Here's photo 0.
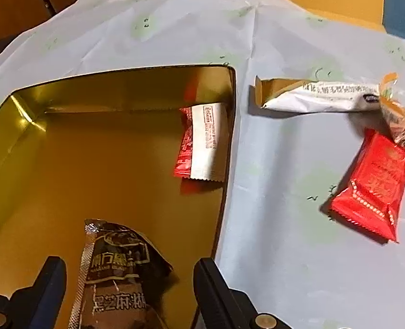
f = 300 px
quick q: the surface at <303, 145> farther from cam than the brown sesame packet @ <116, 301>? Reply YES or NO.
YES
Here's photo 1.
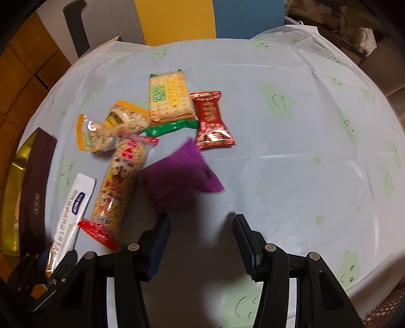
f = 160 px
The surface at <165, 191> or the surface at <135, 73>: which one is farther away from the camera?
surface at <135, 73>
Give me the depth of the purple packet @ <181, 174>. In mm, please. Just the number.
126
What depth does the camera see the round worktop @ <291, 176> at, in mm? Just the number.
133
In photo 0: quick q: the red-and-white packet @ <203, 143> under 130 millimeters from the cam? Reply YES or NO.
NO
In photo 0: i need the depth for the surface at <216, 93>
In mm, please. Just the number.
264
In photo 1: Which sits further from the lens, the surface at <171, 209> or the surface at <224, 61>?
surface at <224, 61>
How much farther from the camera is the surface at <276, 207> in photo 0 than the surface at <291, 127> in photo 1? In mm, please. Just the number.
66
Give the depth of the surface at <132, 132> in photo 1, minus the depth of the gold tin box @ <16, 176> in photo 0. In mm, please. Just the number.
-125
